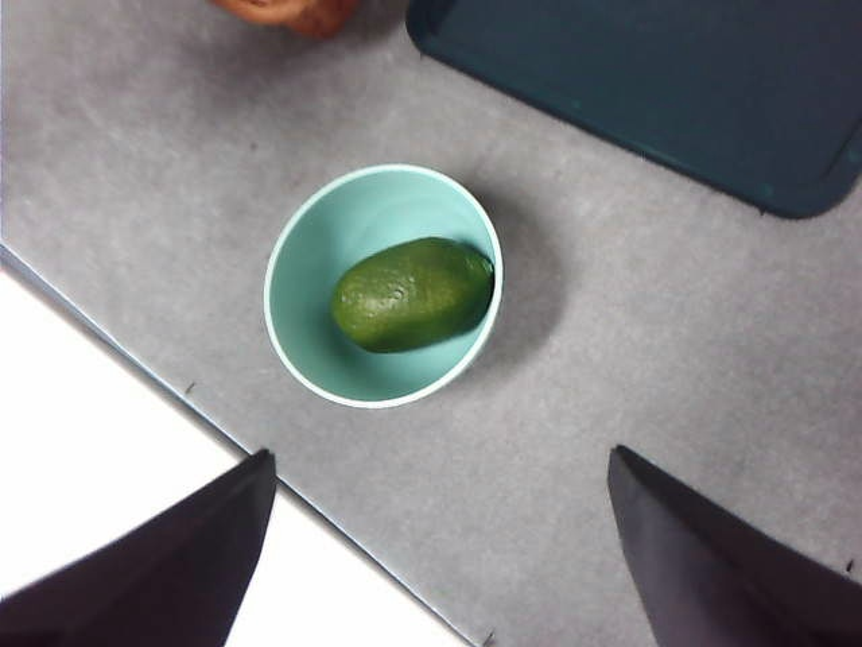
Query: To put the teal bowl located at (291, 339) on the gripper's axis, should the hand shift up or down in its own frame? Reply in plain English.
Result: For pointing at the teal bowl located at (291, 339), the required vertical shift in the gripper's frame is down.
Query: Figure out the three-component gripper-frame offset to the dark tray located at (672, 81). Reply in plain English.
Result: In gripper coordinates, the offset from the fingertips to the dark tray is 122 millimetres to the right, 74 millimetres up and 244 millimetres forward.
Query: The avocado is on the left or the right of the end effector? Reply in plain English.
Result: Compared with the jaws, the avocado is off to the left.
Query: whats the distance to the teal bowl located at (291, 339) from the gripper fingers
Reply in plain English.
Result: The distance from the fingertips to the teal bowl is 191 millimetres.
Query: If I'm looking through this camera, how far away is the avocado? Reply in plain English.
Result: From the lens, the avocado is about 285 millimetres away.
